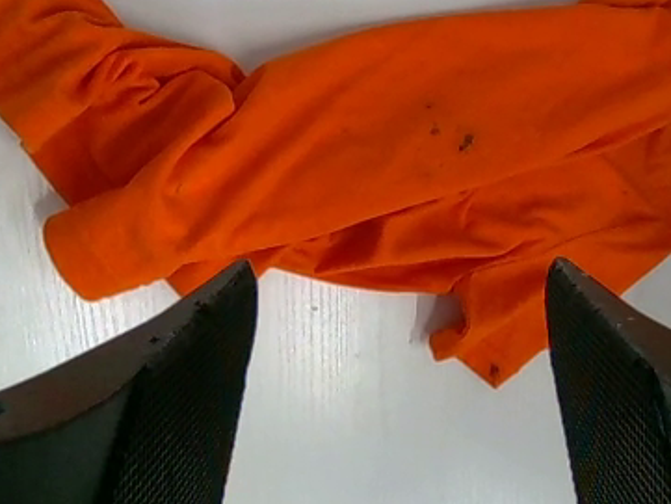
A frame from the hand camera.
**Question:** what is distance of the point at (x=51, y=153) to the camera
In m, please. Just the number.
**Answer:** 0.332

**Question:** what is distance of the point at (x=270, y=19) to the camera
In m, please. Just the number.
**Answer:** 0.369

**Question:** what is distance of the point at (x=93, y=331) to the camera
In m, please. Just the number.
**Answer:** 0.374

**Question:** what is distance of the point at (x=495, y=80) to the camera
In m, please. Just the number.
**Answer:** 0.413

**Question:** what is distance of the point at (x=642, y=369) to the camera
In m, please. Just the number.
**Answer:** 0.088

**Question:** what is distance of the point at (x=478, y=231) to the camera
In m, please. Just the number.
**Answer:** 0.435

